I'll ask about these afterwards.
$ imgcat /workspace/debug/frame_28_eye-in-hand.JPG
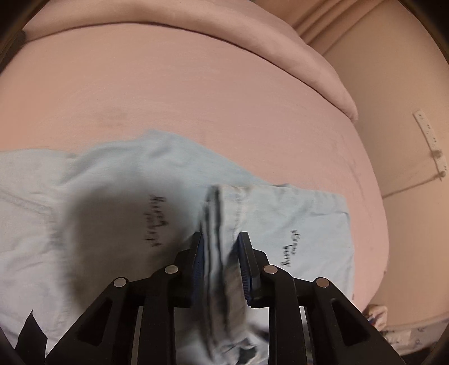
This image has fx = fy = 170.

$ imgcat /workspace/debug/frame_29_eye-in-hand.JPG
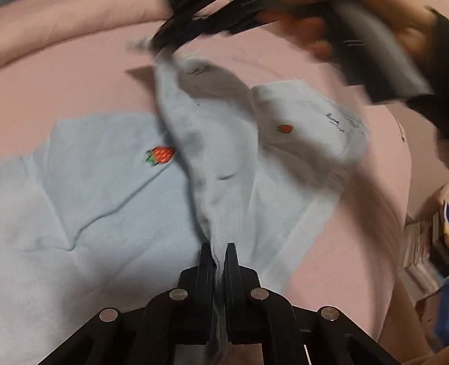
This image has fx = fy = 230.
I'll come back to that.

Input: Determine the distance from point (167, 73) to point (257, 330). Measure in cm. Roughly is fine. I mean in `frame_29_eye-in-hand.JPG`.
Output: 21
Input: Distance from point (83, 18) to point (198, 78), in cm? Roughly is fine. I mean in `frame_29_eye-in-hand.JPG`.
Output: 32
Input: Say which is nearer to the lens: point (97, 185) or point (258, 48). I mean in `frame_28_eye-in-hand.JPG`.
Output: point (97, 185)
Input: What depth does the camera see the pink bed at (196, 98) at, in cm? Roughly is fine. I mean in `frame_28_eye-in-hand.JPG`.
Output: 16
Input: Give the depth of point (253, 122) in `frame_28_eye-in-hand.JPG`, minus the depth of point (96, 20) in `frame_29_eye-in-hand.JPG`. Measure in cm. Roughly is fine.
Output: -12
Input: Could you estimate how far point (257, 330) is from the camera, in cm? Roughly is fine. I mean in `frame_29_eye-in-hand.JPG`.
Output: 6
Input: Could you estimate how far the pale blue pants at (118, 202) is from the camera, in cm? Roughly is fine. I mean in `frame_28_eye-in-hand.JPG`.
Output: 9
